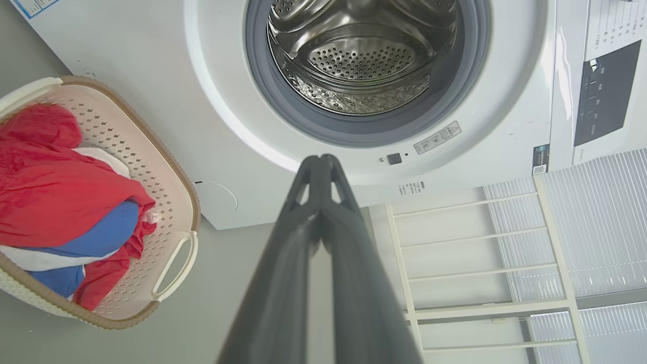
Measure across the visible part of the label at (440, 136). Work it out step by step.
Physical size ≈ 8.1 cm
Endpoints: (416, 150), (459, 126)
Size in pixels = √((459 - 416)² + (150 - 126)²) = 49 px
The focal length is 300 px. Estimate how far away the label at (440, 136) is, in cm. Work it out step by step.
Depth = focal length × physical size / size in pixels = 300 × 8.1 / 49 = 49.6 cm
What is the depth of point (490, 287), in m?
1.920
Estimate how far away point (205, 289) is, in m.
0.685
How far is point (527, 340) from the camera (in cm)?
179.0
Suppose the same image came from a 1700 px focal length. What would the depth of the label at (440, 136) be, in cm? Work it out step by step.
Depth = focal length × physical size / size in pixels = 1700 × 8.1 / 49 = 281.0 cm
